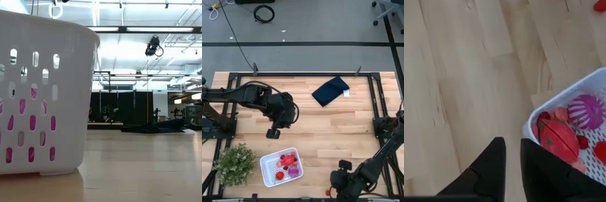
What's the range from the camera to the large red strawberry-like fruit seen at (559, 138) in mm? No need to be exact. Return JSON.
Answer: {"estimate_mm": 339}
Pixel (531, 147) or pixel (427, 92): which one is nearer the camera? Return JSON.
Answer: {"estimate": "pixel (531, 147)"}
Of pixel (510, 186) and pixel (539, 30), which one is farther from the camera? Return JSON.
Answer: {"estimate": "pixel (539, 30)"}
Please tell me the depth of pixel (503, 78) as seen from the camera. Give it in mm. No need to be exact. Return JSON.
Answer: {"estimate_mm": 393}
